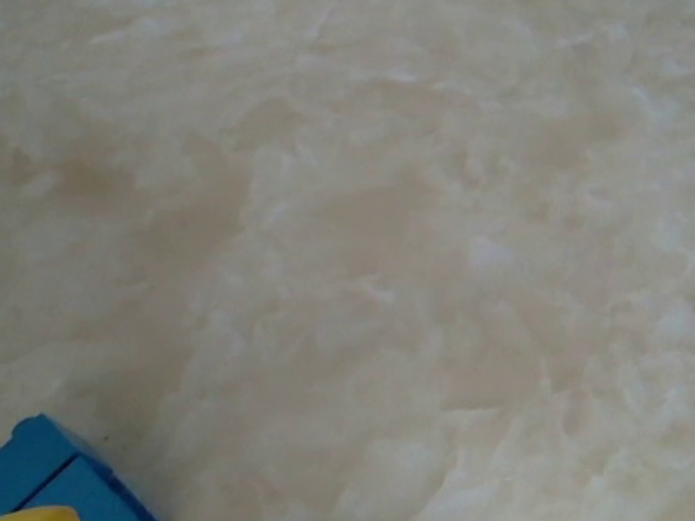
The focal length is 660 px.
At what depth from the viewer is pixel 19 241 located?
29.3 cm

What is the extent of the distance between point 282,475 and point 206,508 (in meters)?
0.029

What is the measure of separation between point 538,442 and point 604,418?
0.028 meters

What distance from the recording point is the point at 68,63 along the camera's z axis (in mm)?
346

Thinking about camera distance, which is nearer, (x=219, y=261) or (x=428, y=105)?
(x=219, y=261)

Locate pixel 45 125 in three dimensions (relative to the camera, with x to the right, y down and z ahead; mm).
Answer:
(-143, -64, 326)

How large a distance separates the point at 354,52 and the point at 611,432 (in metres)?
0.222

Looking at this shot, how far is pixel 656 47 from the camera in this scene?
0.332 meters

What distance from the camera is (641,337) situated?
0.827 ft

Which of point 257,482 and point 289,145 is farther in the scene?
point 289,145

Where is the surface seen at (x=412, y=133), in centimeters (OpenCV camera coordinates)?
(3.1, -6.0, 31.1)

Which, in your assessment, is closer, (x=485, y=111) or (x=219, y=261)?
(x=219, y=261)

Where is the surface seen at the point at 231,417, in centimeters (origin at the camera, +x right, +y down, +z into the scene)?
(-4.3, 5.9, 24.7)

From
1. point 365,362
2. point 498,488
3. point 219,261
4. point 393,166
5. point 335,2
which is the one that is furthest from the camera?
point 335,2

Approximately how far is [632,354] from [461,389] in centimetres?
7.0

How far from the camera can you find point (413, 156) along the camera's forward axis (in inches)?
11.98

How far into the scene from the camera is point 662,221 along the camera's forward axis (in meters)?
0.279

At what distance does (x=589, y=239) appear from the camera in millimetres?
277

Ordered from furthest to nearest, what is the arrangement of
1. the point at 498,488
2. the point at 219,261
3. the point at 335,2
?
the point at 335,2
the point at 219,261
the point at 498,488

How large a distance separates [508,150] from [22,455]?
231 millimetres

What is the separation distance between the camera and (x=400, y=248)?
0.280 meters

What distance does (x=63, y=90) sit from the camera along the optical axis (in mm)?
337

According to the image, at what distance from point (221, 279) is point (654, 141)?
0.210 meters
